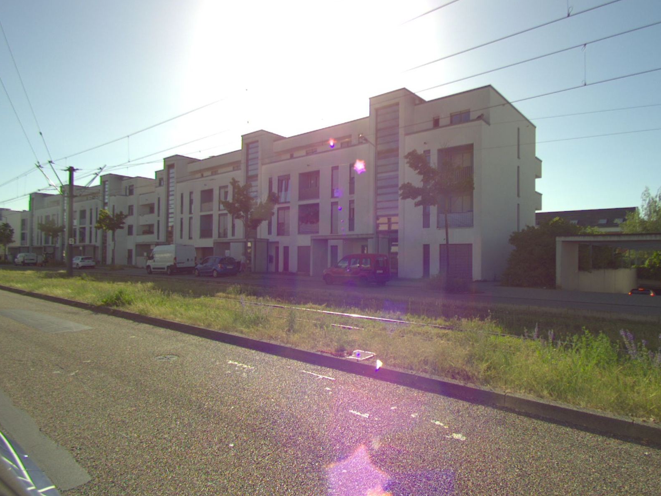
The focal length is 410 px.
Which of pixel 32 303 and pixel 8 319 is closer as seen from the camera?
pixel 8 319

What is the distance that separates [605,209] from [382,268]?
60.4 m

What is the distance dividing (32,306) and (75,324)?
4688 mm

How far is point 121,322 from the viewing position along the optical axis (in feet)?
29.2

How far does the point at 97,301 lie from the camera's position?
37.8ft

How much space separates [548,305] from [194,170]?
4418 cm

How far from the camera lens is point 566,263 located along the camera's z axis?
20.3 m

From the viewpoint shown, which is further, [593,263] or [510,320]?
[593,263]

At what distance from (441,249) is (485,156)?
20.8ft

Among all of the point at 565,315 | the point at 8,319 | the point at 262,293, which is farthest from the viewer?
the point at 262,293

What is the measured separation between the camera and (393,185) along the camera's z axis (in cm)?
3179

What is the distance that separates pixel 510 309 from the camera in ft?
38.9

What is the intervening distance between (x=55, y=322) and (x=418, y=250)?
22422 mm

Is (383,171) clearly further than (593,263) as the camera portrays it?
Yes

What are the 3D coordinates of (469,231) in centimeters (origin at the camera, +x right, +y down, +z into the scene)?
(872, -100, 2569)

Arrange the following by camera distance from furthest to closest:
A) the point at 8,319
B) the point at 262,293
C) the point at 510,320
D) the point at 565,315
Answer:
1. the point at 262,293
2. the point at 565,315
3. the point at 8,319
4. the point at 510,320

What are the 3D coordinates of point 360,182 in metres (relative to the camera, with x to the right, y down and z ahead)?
(2.30, -4.81, 31.49)

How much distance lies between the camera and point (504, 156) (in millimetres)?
28535

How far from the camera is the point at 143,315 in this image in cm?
907

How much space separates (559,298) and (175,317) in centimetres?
1465

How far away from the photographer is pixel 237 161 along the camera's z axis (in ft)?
145

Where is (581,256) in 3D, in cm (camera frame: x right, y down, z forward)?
(1383, 45, 2242)

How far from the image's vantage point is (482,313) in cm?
1127
